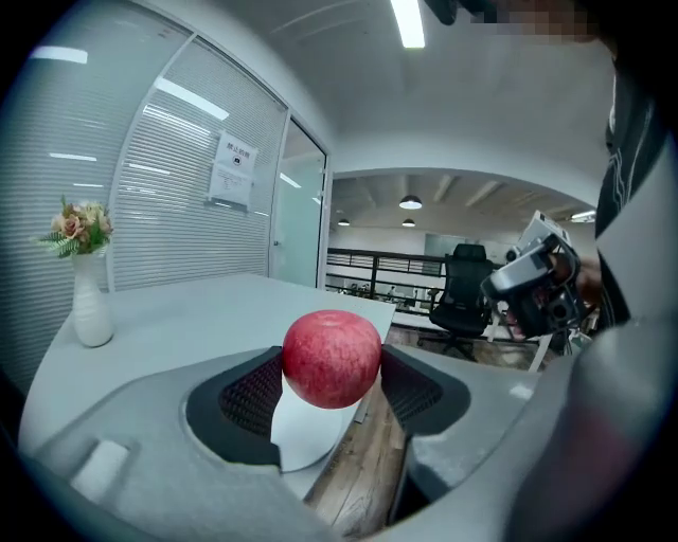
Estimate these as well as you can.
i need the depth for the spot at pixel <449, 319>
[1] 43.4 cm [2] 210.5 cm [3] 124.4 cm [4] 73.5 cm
3
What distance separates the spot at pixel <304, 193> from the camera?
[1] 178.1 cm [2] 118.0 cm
1
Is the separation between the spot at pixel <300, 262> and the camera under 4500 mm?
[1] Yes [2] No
1
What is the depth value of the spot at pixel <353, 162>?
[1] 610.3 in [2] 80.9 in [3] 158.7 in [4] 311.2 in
2
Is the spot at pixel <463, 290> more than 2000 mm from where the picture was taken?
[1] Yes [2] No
2
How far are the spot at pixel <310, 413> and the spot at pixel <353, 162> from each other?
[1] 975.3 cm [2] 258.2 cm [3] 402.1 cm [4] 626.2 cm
2
